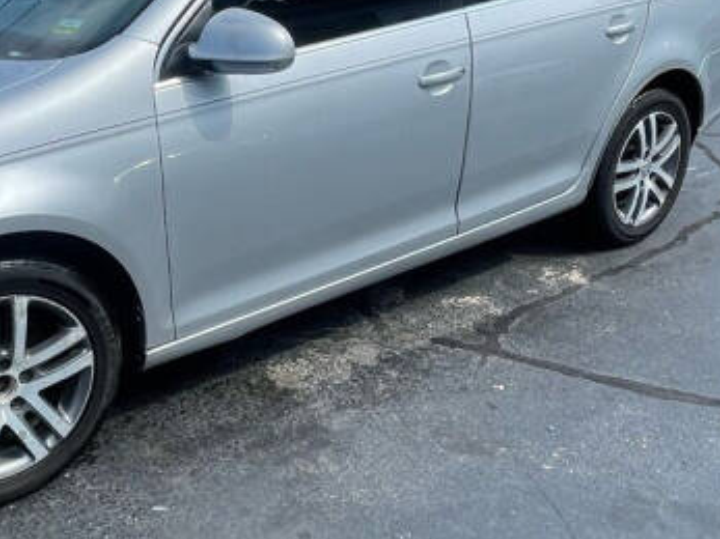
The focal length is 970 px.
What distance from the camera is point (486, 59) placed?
334 centimetres

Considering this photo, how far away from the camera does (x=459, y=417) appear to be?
310 cm

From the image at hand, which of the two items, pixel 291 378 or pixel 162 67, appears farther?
pixel 291 378

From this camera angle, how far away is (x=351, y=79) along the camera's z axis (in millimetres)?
2933

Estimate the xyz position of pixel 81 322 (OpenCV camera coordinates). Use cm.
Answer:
(-73, 14, 250)

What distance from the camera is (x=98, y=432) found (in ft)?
9.40

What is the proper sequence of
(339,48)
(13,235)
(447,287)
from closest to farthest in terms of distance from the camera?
(13,235), (339,48), (447,287)

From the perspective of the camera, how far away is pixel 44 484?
2.57 m

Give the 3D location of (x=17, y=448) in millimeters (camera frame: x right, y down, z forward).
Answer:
(-908, 477, 2507)

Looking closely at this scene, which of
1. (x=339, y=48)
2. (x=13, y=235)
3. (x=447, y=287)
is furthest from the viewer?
(x=447, y=287)

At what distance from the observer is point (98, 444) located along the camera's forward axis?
2809 millimetres

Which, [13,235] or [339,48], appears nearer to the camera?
[13,235]

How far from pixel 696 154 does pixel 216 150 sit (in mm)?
4053

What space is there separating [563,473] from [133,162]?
1.47 m

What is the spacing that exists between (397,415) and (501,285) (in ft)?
3.72

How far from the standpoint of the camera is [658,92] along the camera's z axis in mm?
4236

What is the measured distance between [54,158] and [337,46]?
994mm

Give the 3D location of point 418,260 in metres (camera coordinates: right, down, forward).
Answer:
(0.19, -0.04, 3.42)

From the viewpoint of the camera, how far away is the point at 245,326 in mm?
2918

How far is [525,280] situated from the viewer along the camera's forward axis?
13.4 ft

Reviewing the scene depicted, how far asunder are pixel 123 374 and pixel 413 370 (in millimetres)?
1050

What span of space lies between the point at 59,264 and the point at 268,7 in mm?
980
